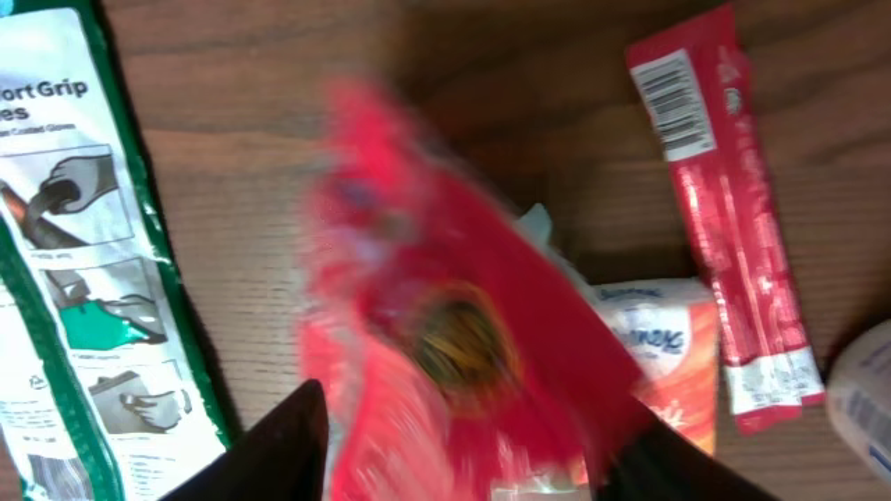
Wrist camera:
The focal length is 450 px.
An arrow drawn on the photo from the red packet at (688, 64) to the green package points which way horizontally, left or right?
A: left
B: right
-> A
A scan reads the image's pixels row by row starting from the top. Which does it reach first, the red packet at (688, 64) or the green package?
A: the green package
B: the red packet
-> B
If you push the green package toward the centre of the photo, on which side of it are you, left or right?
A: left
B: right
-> A
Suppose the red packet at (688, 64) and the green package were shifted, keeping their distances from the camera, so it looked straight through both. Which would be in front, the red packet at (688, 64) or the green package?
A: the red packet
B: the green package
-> A
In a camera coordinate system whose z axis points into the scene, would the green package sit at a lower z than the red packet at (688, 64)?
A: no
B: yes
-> A
